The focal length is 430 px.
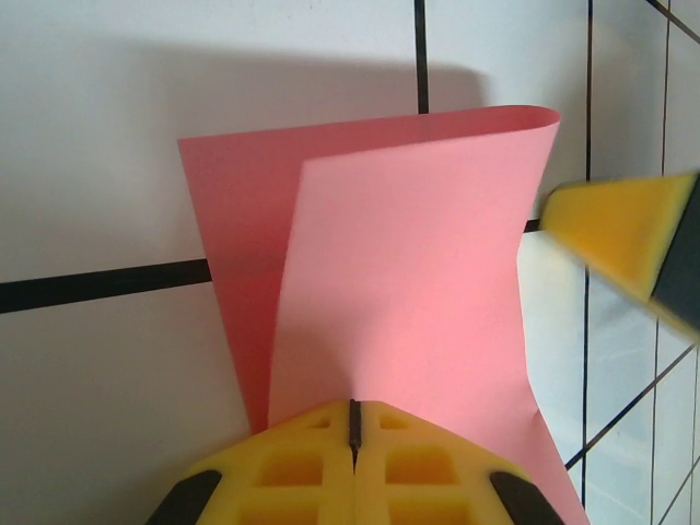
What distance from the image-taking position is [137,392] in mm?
65

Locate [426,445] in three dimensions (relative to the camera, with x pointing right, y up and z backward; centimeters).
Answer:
(1.3, -3.0, -7.2)

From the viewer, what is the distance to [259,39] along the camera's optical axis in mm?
73

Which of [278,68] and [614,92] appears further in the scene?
[614,92]

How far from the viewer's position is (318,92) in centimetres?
8.2

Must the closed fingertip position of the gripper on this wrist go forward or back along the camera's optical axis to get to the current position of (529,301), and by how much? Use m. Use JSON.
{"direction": "forward", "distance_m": 0.046}

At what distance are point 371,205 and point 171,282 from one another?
41mm

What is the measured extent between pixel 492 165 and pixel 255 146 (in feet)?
0.193

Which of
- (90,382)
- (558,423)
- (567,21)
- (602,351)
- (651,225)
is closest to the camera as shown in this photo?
(90,382)

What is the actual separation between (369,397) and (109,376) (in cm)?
5.2

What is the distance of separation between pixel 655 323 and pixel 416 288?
0.668 feet

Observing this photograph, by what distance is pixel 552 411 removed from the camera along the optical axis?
6.23 inches

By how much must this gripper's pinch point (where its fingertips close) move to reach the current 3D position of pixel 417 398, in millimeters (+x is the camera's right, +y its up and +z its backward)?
(15, 2, -10)

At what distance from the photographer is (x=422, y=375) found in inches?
4.09

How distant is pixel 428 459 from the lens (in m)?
0.072

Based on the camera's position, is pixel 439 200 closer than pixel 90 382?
No

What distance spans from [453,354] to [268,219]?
0.203 ft

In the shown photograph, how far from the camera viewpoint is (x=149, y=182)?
6.4cm

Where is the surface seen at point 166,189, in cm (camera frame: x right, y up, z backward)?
(-2.8, 1.1, -6.5)

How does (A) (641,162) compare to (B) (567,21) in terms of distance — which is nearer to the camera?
(B) (567,21)

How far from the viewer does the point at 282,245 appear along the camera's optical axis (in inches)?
3.04

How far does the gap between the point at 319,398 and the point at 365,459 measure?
0.82 inches

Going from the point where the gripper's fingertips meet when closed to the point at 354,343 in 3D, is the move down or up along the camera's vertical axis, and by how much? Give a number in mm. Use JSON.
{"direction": "up", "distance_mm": 18}

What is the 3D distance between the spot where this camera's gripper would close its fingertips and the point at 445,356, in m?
0.030

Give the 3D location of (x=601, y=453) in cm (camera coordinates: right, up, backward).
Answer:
(11.5, -8.5, -19.4)

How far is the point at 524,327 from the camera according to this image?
0.139 meters

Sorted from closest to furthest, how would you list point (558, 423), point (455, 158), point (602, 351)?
point (455, 158) → point (558, 423) → point (602, 351)
